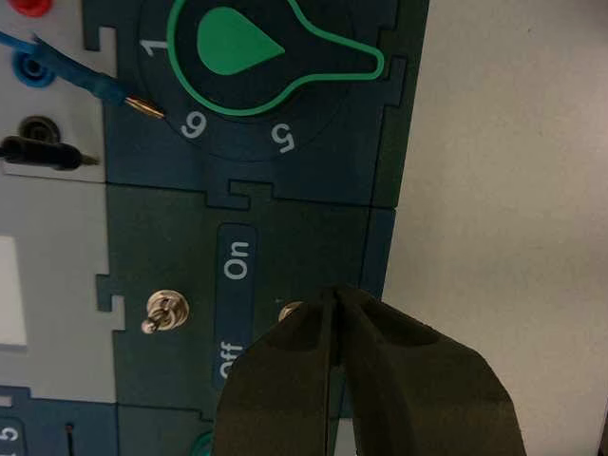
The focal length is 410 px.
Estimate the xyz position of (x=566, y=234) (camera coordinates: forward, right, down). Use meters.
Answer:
(0.256, 0.166, 0.004)

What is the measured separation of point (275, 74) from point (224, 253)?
70 millimetres

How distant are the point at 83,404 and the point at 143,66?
0.147 m

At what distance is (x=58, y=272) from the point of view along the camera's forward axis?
0.540 ft

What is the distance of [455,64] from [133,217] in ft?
0.614

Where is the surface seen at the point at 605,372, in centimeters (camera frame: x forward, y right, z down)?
(28.6, 21.4, 10.3)

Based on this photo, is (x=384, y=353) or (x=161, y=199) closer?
(x=384, y=353)

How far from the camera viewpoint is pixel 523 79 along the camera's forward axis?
230 millimetres

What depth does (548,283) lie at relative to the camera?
10.49 inches

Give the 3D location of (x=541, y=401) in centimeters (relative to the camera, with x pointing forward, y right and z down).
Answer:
(29.3, 17.2, 12.6)

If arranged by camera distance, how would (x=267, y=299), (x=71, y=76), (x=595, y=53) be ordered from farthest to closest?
1. (x=595, y=53)
2. (x=267, y=299)
3. (x=71, y=76)

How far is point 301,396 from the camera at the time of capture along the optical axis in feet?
0.233

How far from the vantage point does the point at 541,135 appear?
0.784 feet

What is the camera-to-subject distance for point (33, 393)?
0.593 feet

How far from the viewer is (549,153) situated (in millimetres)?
242

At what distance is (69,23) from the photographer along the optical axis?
14.0 centimetres

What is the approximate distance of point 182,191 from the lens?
156 mm

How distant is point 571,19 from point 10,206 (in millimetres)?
286

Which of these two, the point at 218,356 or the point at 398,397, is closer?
the point at 398,397

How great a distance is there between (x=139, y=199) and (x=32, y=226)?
0.144ft

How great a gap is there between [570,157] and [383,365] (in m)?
0.226

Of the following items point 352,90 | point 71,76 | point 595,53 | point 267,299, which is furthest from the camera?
point 595,53

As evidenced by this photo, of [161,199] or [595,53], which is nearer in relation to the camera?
[161,199]
